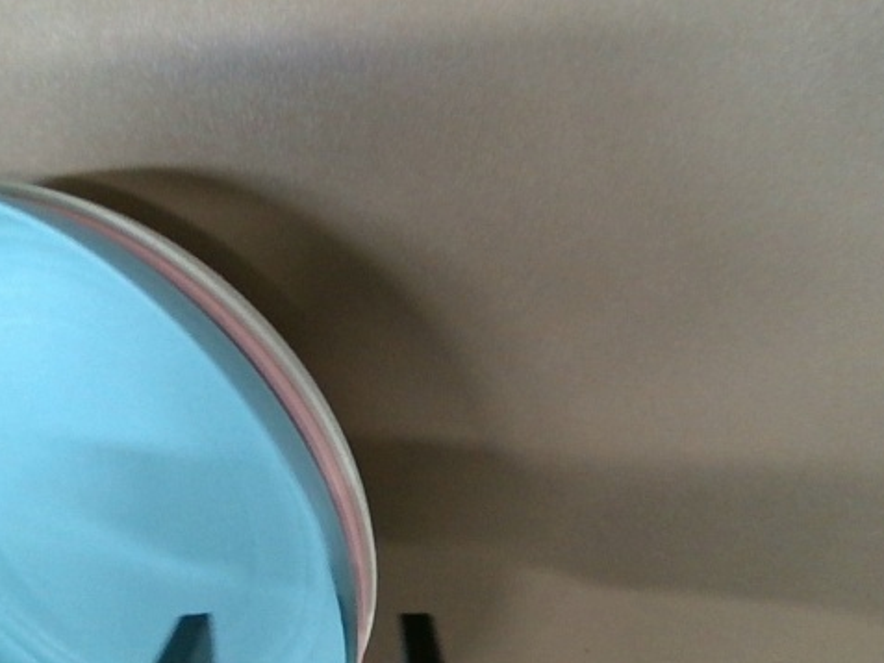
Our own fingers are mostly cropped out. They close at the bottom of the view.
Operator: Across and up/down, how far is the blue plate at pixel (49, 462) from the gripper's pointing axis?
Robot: It's 8.1 cm to the left and 3.0 cm up.
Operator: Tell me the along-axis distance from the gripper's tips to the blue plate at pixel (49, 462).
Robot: 5.7 cm.
